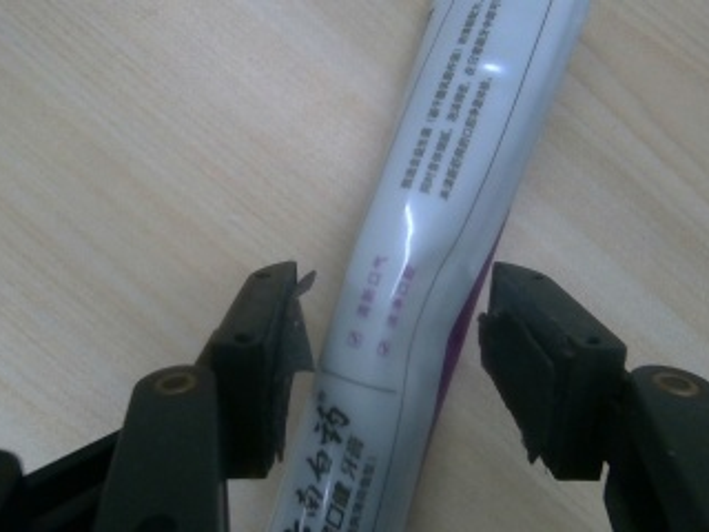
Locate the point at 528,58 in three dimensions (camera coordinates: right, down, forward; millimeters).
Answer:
(40, -48, 112)

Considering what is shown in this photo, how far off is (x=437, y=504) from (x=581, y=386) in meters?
0.079

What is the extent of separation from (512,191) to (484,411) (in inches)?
2.39

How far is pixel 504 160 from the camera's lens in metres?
0.112

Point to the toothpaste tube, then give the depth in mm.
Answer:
(457, 167), 109 mm

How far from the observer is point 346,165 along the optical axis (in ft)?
0.446

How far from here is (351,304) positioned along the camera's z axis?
110 mm

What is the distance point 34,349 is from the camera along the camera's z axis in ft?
0.427

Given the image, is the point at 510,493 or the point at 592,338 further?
the point at 510,493

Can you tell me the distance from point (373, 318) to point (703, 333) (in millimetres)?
100

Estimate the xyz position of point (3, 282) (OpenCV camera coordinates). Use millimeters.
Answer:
(-97, 5, 131)

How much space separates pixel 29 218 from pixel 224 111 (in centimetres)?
6.2

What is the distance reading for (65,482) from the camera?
61 mm

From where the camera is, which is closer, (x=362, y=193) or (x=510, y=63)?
(x=510, y=63)

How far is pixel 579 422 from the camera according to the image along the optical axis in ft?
0.235

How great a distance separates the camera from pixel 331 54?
137mm

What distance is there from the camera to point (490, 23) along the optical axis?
0.113 metres

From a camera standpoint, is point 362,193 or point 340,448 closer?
point 340,448
